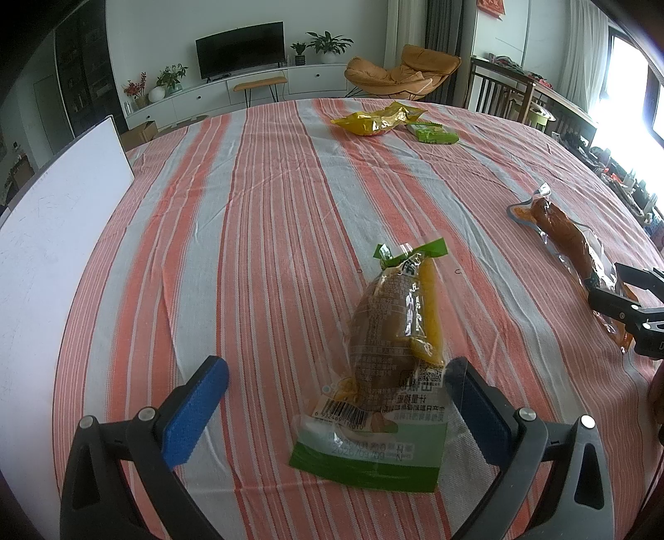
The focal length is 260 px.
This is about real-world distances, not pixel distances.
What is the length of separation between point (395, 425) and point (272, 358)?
63 mm

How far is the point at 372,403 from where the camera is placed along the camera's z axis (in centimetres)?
9.1

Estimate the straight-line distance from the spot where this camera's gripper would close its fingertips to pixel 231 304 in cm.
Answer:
6.1

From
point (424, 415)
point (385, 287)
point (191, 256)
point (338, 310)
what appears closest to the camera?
point (424, 415)

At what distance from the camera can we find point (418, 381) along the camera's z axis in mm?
88

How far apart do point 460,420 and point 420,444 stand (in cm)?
2.6

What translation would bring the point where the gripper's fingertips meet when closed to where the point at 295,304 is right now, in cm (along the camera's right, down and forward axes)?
(-2.0, -2.5, 0.1)

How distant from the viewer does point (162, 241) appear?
0.163 meters

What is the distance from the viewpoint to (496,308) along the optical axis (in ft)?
0.416

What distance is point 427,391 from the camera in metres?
0.087

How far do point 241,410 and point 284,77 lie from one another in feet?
8.591

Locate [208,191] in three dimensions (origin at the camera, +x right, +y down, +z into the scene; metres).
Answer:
(-0.114, -0.085, 0.199)

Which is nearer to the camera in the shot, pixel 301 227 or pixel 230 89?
pixel 301 227

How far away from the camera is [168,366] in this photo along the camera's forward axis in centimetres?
10.9

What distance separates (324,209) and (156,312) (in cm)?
13.3

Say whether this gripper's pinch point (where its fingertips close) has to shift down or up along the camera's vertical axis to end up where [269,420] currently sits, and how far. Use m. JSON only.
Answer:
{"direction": "down", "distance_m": 0.023}

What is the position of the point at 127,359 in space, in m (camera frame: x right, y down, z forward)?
(-0.121, 0.042, 0.108)

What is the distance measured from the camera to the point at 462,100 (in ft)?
5.333

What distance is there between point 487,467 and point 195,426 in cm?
12.1

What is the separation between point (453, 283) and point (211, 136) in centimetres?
36.2

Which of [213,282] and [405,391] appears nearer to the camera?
[405,391]

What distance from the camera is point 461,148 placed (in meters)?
0.258

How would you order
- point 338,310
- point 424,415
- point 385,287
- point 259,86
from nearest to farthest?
point 424,415 → point 385,287 → point 338,310 → point 259,86

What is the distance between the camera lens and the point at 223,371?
0.337 feet

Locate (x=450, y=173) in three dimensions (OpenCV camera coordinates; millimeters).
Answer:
(114, -110, 216)

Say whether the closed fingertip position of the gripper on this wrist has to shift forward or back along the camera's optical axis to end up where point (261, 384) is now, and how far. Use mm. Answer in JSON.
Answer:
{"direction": "back", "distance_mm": 24}

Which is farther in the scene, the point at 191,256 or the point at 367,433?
the point at 191,256
